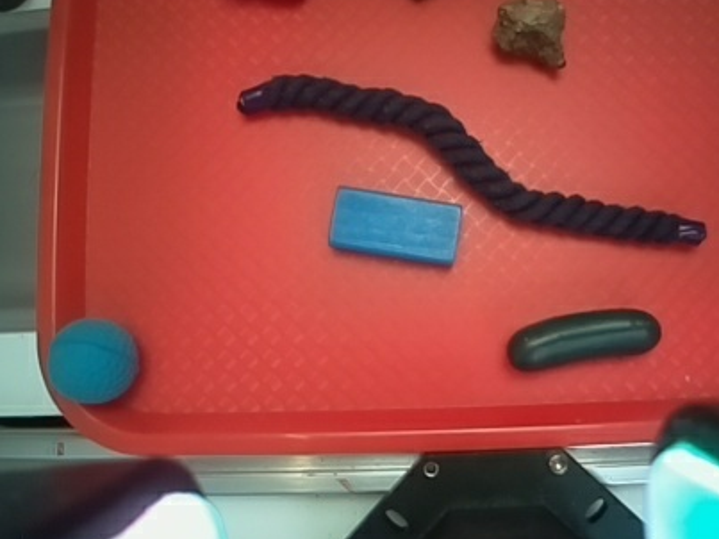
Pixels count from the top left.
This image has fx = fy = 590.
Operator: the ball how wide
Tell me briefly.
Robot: Around 0.040 meters across.
